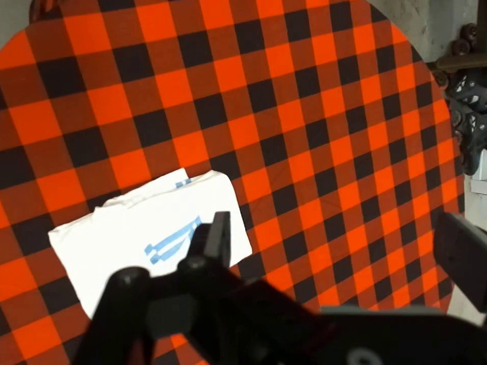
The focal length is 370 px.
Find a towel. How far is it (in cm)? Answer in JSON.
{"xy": [114, 249], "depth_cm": 45.7}
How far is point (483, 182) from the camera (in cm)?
184.9
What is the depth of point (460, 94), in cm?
160.4
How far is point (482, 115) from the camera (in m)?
1.66
